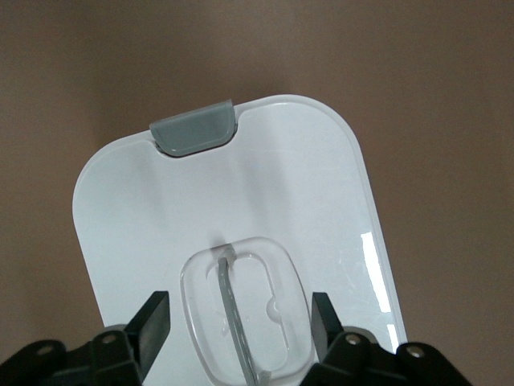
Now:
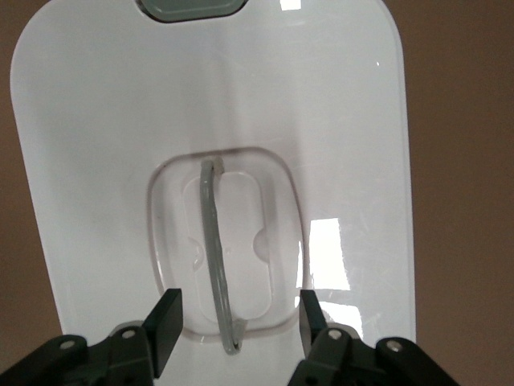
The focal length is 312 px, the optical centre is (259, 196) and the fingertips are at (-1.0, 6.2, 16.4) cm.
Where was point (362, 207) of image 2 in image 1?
[348, 271]
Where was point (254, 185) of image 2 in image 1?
[260, 265]
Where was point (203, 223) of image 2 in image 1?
[222, 296]
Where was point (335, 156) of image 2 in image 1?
[320, 235]
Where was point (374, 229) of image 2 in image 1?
[360, 287]
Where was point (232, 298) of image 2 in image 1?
[256, 355]
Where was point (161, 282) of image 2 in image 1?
[199, 348]
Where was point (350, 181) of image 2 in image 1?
[335, 253]
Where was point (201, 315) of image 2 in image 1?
[233, 371]
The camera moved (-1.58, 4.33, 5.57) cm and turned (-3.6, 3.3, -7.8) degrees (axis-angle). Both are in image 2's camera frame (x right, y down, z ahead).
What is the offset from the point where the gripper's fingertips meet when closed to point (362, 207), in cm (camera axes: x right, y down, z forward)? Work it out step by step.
Same point in image 1: (348, 271)
Lens distortion: small
With the camera's turn undone = (348, 271) rotated by (3.6, -3.3, 7.8) degrees = (318, 260)
Disparity in y = 260 - 207 = 53 px
Pixels from centre = 260 - 196 = 64 px
Depth = (focal length * move down - pixels from centre * move ahead) / disparity = (312 * 4.33 - 64 * 5.57) / 53 = (1350.96 - 356.48) / 53 = 994.48 / 53 = 18.8 cm
Right of the camera = (x - centre x) * depth / focal length = (362 - 259) * 18.8 / 312 = 6.2 cm
Down from the camera = (y - centre y) * depth / focal length = (207 - 196) * 18.8 / 312 = 0.7 cm
From the fingertips = (right, down, depth) - fingertips = (6.2, 0.7, 18.8) - (-1.0, 6.2, 16.4) = (7.2, -5.5, 2.4) cm
Between the fingers? no
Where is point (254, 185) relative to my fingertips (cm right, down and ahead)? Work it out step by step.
Same point in image 1: (260, 265)
Lens distortion: small
With the camera's turn undone = (260, 265) rotated by (3.6, -3.3, 7.8) degrees = (234, 243)
Disparity in y = 243 - 185 = 58 px
Pixels from centre = 243 - 196 = 47 px
Depth = (focal length * move down - pixels from centre * move ahead) / disparity = (312 * 4.33 - 47 * 5.57) / 58 = (1350.96 - 261.79) / 58 = 1089.17 / 58 = 18.8 cm
Right of the camera = (x - centre x) * depth / focal length = (254 - 259) * 18.8 / 312 = -0.3 cm
Down from the camera = (y - centre y) * depth / focal length = (185 - 196) * 18.8 / 312 = -0.7 cm
From the fingertips = (right, down, depth) - fingertips = (-0.3, -0.7, 18.8) - (-1.0, 6.2, 16.4) = (0.7, -6.9, 2.4) cm
Between the fingers? no
